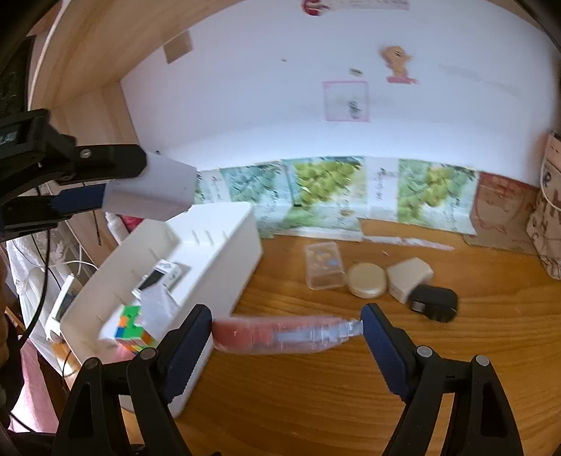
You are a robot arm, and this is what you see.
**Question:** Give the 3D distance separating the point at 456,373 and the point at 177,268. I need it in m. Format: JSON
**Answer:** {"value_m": 0.386}

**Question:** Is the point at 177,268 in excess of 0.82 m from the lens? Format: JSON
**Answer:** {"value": false}

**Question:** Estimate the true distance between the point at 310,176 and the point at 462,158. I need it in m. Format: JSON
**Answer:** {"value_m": 0.287}

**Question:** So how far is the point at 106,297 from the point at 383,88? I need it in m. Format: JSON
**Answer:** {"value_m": 0.570}

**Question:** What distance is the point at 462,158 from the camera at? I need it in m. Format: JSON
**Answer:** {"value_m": 0.271}

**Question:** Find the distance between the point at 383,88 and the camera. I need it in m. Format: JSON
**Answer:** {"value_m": 0.271}

